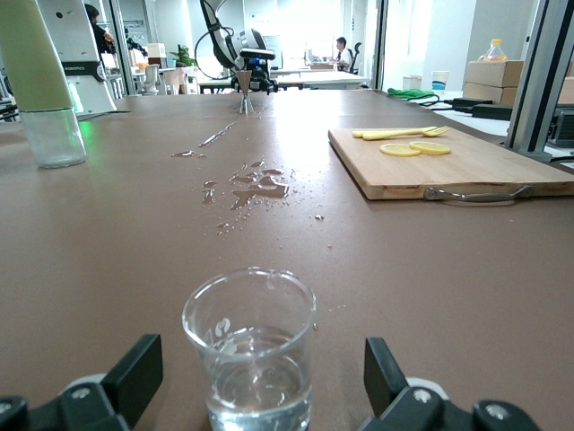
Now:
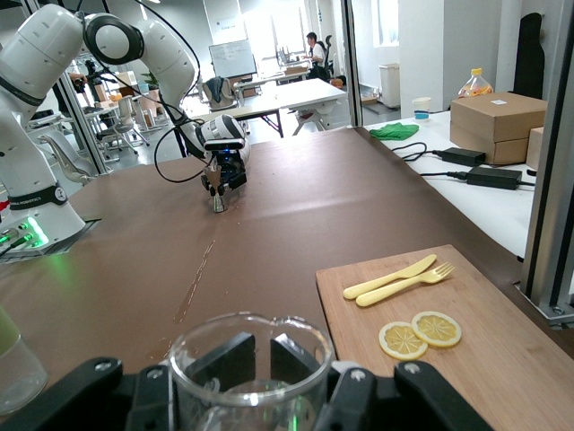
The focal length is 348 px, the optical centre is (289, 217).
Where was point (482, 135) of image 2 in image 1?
[491, 83]
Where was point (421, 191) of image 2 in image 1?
[429, 115]
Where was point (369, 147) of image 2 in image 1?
[386, 98]
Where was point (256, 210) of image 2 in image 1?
[276, 114]
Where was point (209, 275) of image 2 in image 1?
[231, 133]
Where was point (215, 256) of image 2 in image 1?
[237, 127]
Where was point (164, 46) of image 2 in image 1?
out of view
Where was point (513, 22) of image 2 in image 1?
hidden
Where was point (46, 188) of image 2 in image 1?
[90, 61]
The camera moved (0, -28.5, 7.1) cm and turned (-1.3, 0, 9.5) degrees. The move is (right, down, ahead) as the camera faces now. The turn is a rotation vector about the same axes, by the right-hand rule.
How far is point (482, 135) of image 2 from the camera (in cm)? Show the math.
Same point in image 1: (491, 83)
Lens distortion: small
With the camera's turn undone = (491, 83) rotated by (1.3, 0, -9.5) degrees = (467, 42)
Parallax in y = 42 - 135 = -93 px
Pixels from centre = 42 - 217 = -175 px
Depth = (focal length * move down - pixels from centre * move ahead) / parallax = (348 * (-28.5) - (-175) * 7.1) / (-93) = (-9918 - (-1242.5)) / (-93) = -8675.5 / (-93) = 93.3 cm
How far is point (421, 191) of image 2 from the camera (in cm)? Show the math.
Same point in image 1: (429, 115)
Lens distortion: small
With the camera's turn undone = (429, 115) rotated by (1.3, 0, -9.5) degrees = (411, 84)
Parallax in y = 84 - 191 = -107 px
Pixels from centre = 84 - 217 = -133 px
Depth = (focal length * move down - pixels from centre * move ahead) / parallax = (348 * (-28.5) - (-133) * 7.1) / (-107) = (-9918 - (-944.3)) / (-107) = -8973.7 / (-107) = 83.9 cm
